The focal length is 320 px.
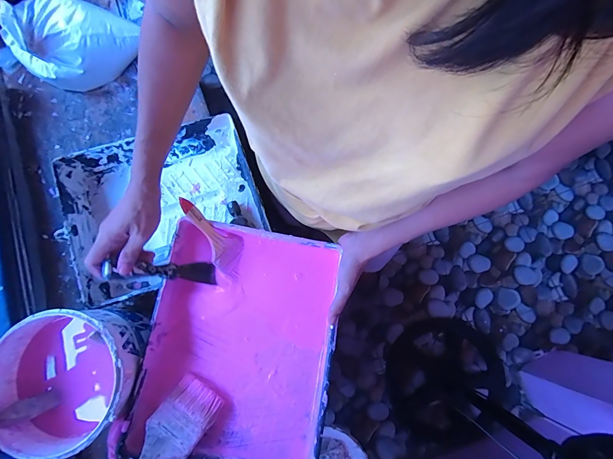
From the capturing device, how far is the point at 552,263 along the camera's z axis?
1375mm

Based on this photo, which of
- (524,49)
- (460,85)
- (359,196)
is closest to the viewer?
(524,49)

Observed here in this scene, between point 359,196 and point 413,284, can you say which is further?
point 413,284

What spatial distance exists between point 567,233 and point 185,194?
5.145 ft

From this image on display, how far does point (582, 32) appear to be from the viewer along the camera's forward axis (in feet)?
0.437

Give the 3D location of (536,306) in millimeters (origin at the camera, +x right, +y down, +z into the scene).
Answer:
(959, 321, 1332)

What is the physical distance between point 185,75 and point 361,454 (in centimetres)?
65.7

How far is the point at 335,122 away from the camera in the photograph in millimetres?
244

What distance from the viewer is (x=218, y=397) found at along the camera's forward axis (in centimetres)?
47.9

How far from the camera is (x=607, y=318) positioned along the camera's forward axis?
4.359 ft

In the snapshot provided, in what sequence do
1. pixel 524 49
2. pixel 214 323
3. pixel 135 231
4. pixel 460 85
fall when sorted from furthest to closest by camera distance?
pixel 214 323 > pixel 135 231 > pixel 460 85 > pixel 524 49

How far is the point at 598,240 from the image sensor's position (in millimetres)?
1404

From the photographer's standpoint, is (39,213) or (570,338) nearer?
(39,213)

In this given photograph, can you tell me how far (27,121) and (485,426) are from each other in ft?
5.496

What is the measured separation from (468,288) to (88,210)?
53.42 inches

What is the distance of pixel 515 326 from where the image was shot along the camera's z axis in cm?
132.1

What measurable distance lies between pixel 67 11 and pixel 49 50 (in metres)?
0.097

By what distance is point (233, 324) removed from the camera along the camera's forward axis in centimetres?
52.1

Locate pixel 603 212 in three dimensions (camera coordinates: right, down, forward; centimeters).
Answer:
(133.2, -7.7, 143.1)

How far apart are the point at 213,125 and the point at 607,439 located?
3.026ft

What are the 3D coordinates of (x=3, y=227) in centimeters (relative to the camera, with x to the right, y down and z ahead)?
(-54.6, -0.4, 57.3)

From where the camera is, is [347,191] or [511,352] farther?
[511,352]

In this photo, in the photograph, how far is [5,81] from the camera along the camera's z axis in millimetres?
685
